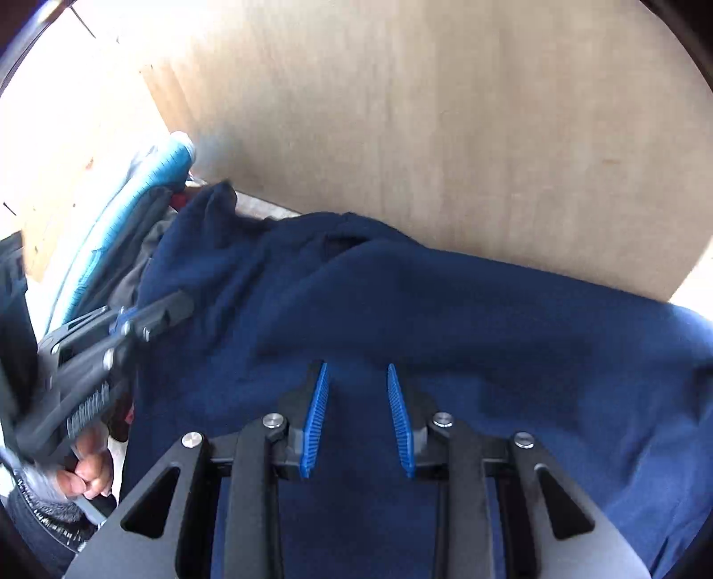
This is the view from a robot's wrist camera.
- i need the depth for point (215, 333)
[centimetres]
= 14.8
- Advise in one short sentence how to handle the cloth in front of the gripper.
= Pinch a fold of the fabric firmly and lift it slowly so it doesn't slip or snag.
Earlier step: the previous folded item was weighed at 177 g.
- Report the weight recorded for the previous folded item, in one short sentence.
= The previous folded item weighed 177 g.
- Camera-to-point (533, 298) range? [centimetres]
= 10.6
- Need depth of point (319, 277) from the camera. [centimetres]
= 13.1
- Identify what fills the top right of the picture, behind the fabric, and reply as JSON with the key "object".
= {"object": "plain tan board or panel"}
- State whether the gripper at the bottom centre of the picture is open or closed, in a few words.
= It is open.
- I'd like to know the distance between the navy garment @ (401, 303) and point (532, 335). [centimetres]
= 6.3
